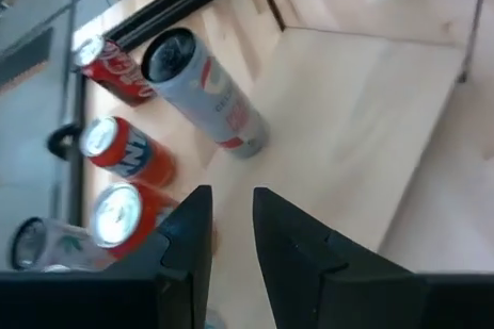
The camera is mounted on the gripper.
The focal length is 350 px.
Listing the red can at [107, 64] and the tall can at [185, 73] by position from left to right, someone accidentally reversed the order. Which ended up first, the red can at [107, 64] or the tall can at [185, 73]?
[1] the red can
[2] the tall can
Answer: [2]
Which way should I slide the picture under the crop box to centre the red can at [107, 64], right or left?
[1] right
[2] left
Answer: [1]
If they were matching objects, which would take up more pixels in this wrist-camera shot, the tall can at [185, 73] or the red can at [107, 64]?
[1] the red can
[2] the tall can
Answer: [2]
